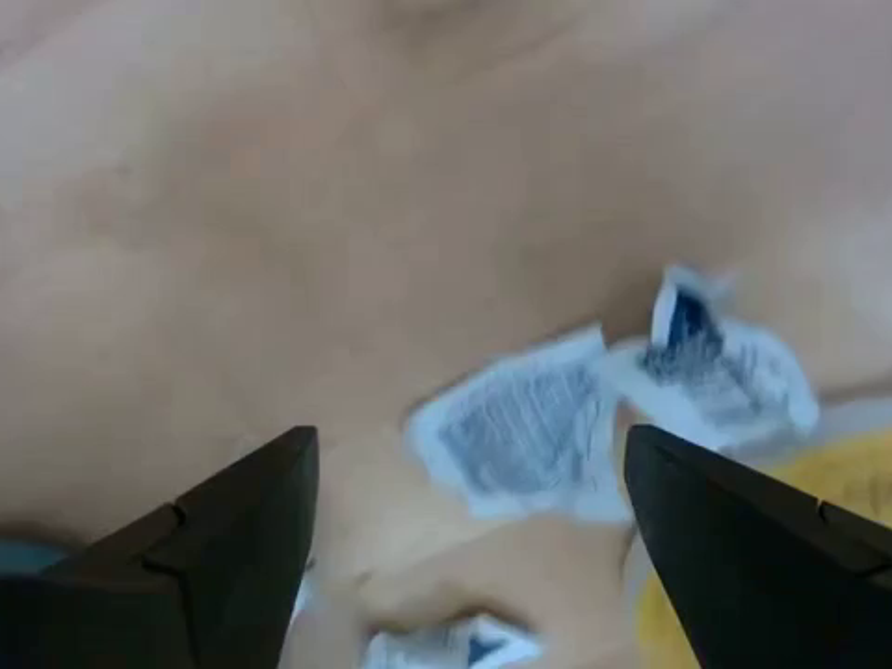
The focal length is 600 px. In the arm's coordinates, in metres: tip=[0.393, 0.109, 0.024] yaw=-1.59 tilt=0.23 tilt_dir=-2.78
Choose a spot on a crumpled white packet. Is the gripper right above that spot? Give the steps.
Crumpled white packet: at (521, 426)
Where the gripper would land: (451, 371)
Error right in the picture ≈ 0.015 m
Error up in the picture ≈ -0.014 m
Picture right, in the arm's axes = (cos(yaw), sin(yaw)) = (cos(-1.59), sin(-1.59)) = (-0.019, -1.000)
Picture up, in the arm's axes = (-sin(yaw), cos(yaw)) = (1.000, -0.019)
Move = error right × picture right + error up × picture up = 0.015 × (-0.019, -1.000) + (-0.014) × (1.000, -0.019) = (-0.014, -0.015) m
Goal = tip + move = (0.393, 0.109) + (-0.014, -0.015) = (0.379, 0.094) m
Length of the move = √((-0.014)² + (-0.015)²) = 0.021 m
Lined up (within 0.02 m)? 0.021 ≥ 0.02, so no
